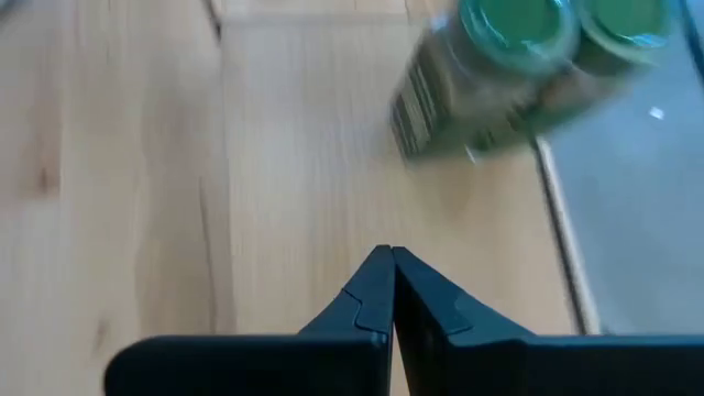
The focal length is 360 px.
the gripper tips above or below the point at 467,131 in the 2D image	Below
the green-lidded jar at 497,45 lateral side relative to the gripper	Right
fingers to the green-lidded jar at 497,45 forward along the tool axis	41 mm
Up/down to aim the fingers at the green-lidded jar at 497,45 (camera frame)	Up
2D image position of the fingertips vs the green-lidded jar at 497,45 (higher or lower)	Lower
